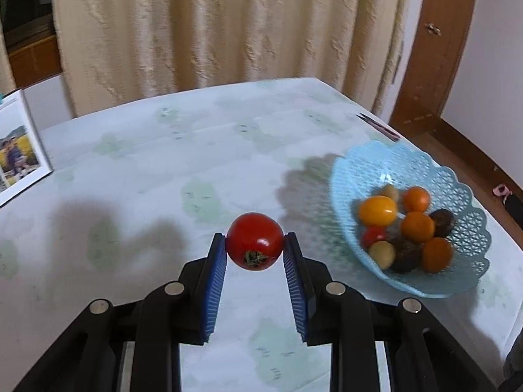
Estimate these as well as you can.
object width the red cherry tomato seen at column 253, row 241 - 3 centimetres.
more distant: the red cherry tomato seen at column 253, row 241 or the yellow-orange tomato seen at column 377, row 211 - The yellow-orange tomato.
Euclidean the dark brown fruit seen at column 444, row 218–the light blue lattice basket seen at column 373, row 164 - 12 centimetres.
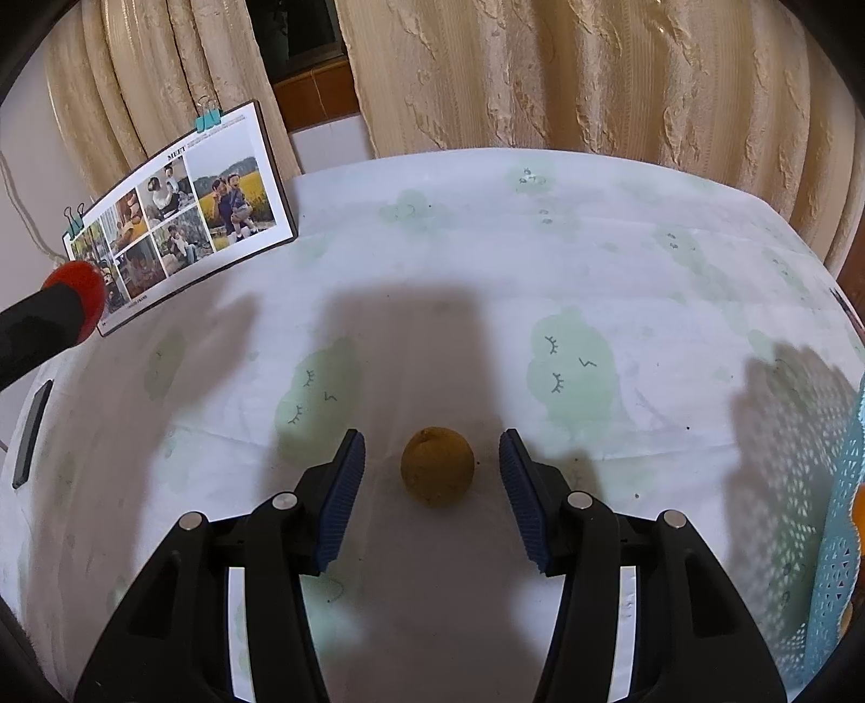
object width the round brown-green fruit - 3 centimetres.
